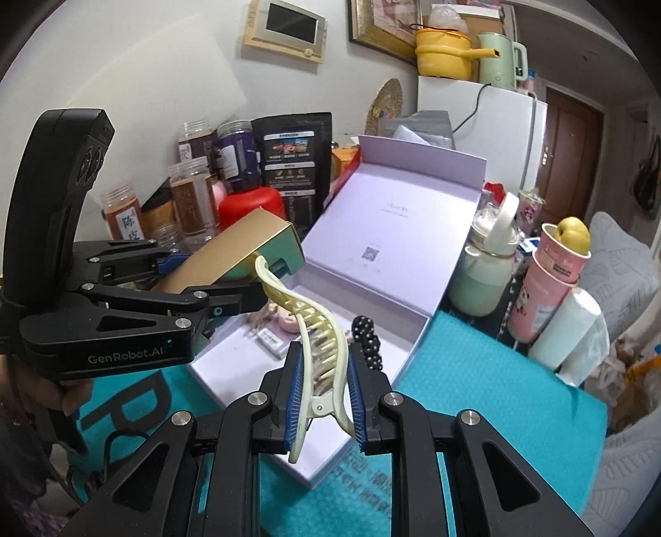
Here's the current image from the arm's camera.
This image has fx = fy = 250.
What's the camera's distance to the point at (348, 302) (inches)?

about 14.1 inches

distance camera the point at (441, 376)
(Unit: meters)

about 0.273 meters

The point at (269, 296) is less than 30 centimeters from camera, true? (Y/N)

Y

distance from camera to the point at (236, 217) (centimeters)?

about 33.5 centimeters

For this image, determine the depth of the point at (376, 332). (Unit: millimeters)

about 333 millimeters

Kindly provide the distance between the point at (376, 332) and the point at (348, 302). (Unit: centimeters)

about 5.8 centimeters

